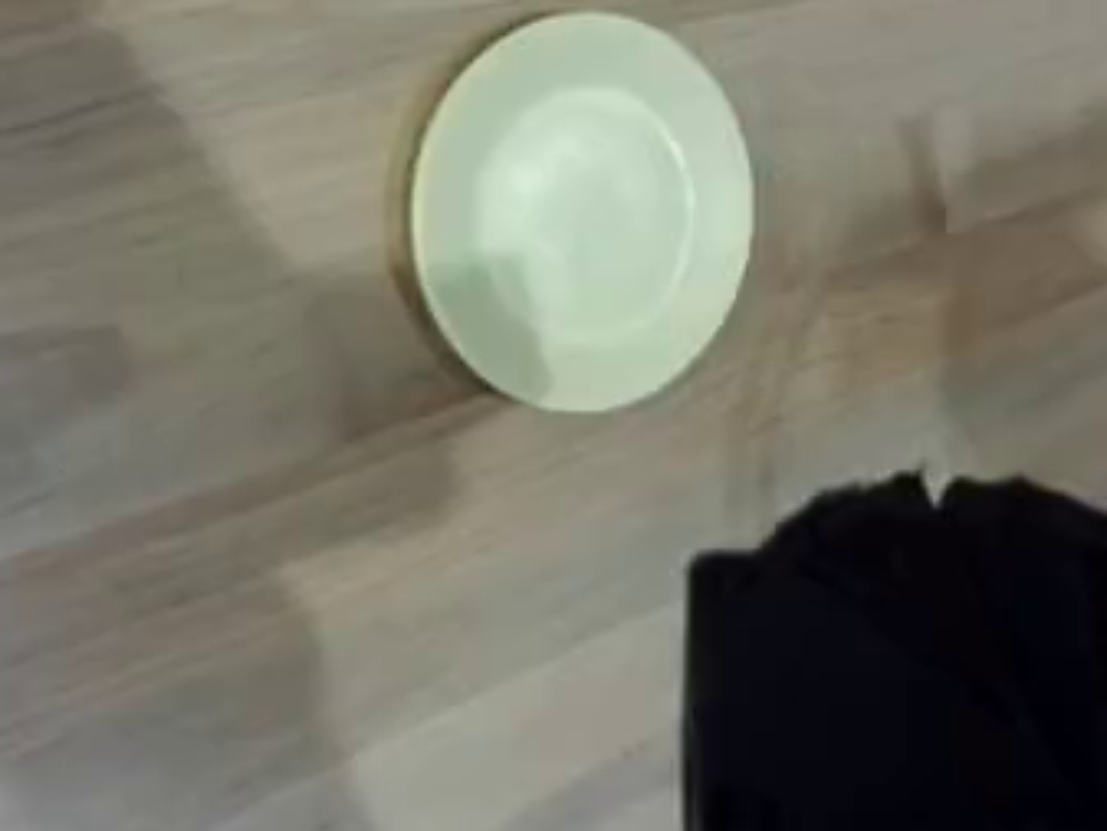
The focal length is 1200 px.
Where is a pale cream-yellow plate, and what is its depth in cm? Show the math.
Pixel: (583, 211)
Opposite edges: (574, 11), (574, 412)
Span in pixels = 412 - 11 = 401 px
Real span ≈ 11.4 cm
Depth = focal length · real span / span in pixels = 1200 · 11.4 / 401 = 34.1 cm
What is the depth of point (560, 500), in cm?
37.1
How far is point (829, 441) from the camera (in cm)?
43.2
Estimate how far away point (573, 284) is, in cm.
35.3
